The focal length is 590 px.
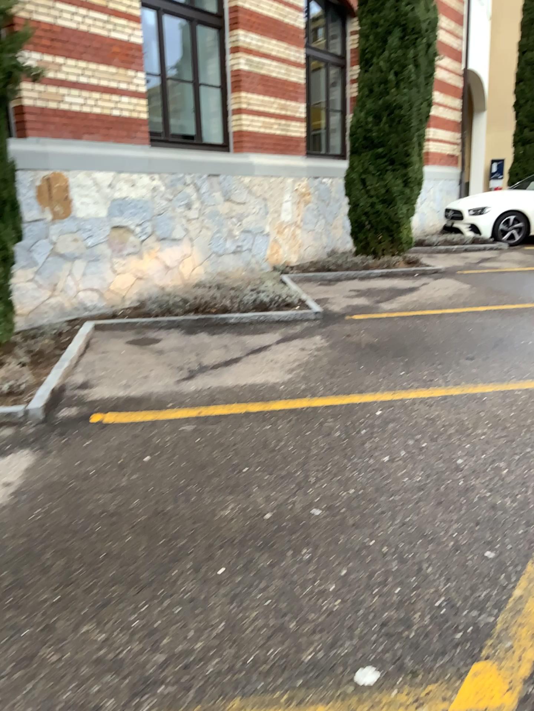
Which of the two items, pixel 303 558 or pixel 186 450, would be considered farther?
pixel 186 450

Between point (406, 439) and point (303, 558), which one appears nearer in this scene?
point (303, 558)

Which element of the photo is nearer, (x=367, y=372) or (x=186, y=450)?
(x=186, y=450)

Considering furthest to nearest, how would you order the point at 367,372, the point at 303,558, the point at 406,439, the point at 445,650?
the point at 367,372 → the point at 406,439 → the point at 303,558 → the point at 445,650

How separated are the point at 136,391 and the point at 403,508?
2165mm

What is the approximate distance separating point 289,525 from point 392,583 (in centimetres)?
52

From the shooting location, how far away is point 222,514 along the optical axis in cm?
258

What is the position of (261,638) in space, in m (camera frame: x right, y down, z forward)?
(-0.01, 0.92, 1.87)

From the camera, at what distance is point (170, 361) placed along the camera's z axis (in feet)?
15.4

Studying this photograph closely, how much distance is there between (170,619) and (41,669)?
404 millimetres

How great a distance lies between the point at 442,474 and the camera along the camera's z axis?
2842mm

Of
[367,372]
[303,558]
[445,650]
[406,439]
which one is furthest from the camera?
[367,372]

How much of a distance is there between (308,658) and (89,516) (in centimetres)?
122

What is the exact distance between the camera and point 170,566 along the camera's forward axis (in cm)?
223

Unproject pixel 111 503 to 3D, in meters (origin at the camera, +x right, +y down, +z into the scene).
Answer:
(-0.70, 0.71, 2.69)

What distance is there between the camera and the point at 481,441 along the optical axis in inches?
124

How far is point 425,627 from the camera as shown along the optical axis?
1.89 m

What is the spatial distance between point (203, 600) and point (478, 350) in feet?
11.1

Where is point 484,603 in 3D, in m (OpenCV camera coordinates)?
(0.73, 0.86, 1.99)

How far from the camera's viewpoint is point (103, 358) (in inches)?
185

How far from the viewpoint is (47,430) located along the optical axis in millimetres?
3502

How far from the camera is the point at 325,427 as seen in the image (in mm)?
3455

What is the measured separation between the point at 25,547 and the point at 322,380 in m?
2.36
